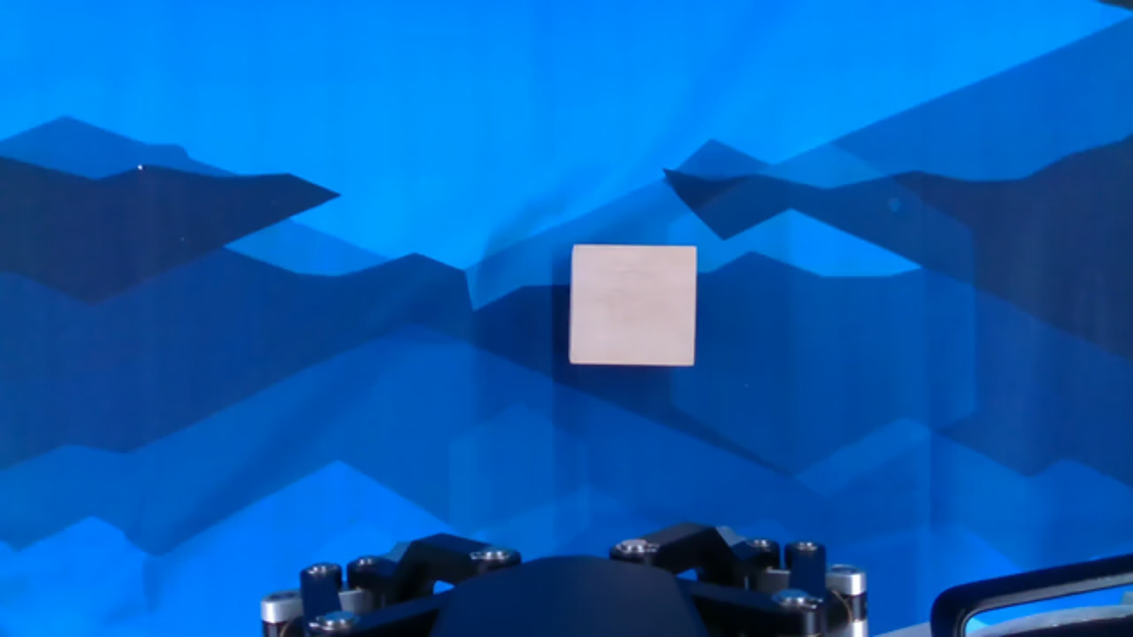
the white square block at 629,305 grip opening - 6.1 cm
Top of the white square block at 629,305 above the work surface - 5.6 cm
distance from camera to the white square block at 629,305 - 39.2 cm
